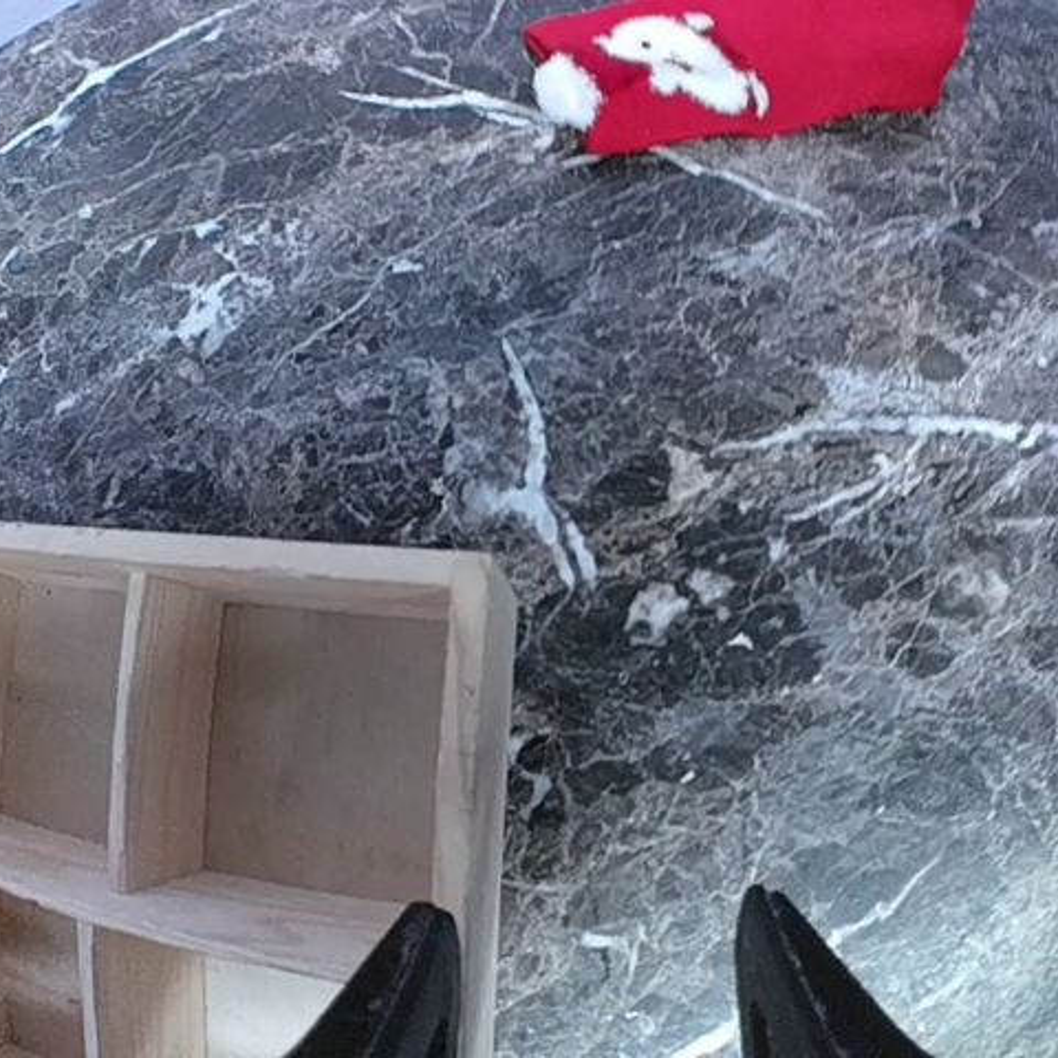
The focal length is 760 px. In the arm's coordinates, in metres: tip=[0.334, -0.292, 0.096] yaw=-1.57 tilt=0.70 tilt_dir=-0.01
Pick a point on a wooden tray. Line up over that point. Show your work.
Wooden tray: at (190, 759)
Going straight down, the gripper lands at: (590, 846)
Offset right in the image ≈ -0.097 m
Offset up in the image ≈ 0.017 m
Image right, in the arm's axes = (cos(yaw), sin(yaw)) = (cos(-1.57), sin(-1.57)) = (0.001, -1.000)
Image up, in the arm's axes = (-sin(yaw), cos(yaw)) = (1.000, 0.001)
Move = offset right × image right + offset up × image up = -0.097 × (0.001, -1.000) + 0.017 × (1.000, 0.001) = (0.017, 0.097) m
Target = tip + move = (0.334, -0.292) + (0.017, 0.097) = (0.351, -0.195) m
Distance to move = √(0.017² + 0.097²) = 0.098 m
Lined up before the move (within 0.02 m)? 0.098 ≥ 0.02, so no
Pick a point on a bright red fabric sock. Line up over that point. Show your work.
Bright red fabric sock: at (671, 71)
Going straight down, the gripper lands at: (590, 846)
Offset right in the image ≈ 0.029 m
Offset up in the image ≈ 0.222 m
Image right, in the arm's axes = (cos(yaw), sin(yaw)) = (cos(-1.57), sin(-1.57)) = (0.001, -1.000)
Image up, in the arm's axes = (-sin(yaw), cos(yaw)) = (1.000, 0.001)
Move = offset right × image right + offset up × image up = 0.029 × (0.001, -1.000) + 0.222 × (1.000, 0.001) = (0.222, -0.029) m
Target = tip + move = (0.334, -0.292) + (0.222, -0.029) = (0.556, -0.321) m
Distance to move = √(0.222² + (-0.029)²) = 0.224 m
Lined up before the move (within 0.02 m)? 0.224 ≥ 0.02, so no
